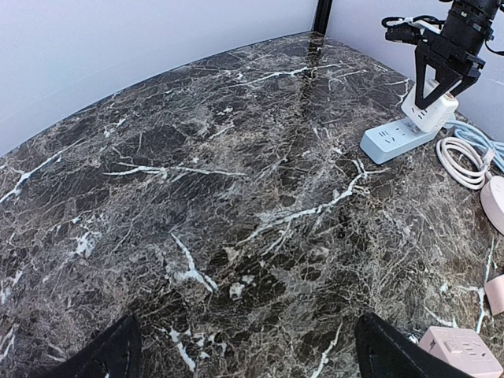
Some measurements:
Work out how much the end effector should move sideways and vertically to point at the white square socket block located at <429, 120>. In cm, please. Number only. Use signs: + is right and down.

24.4, -5.2

how far do I still have to push forward to be even with the white square socket block located at <429, 120>
In cm, please. Number only.

24.9

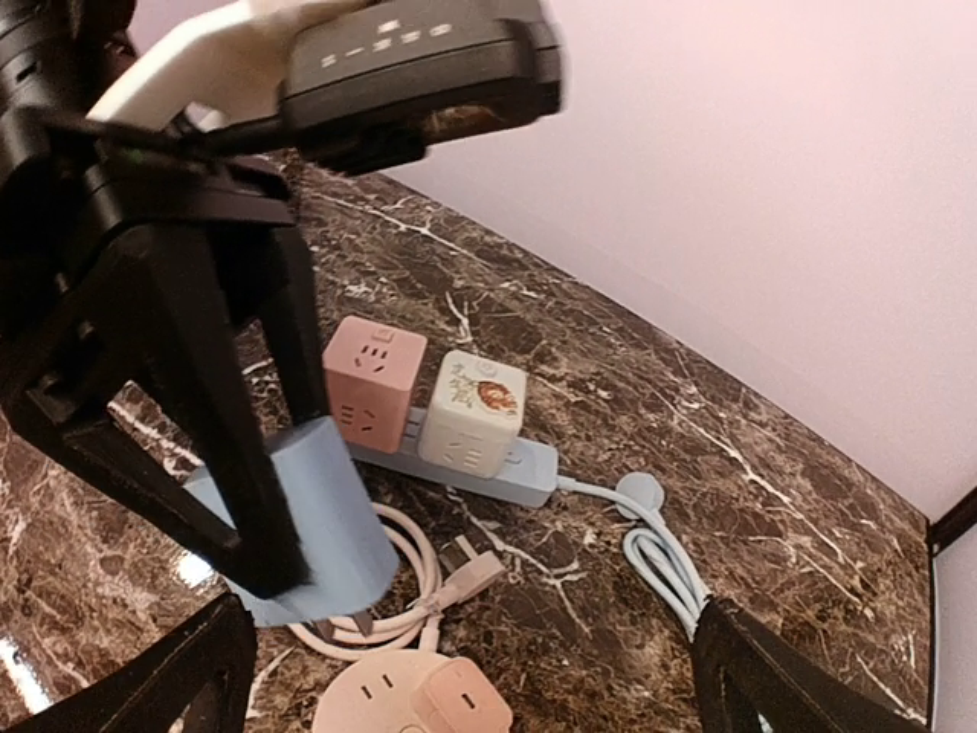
how far do I still have to push forward to be even with the white cube located at <477, 411>
In cm, please. Number only.

20.7

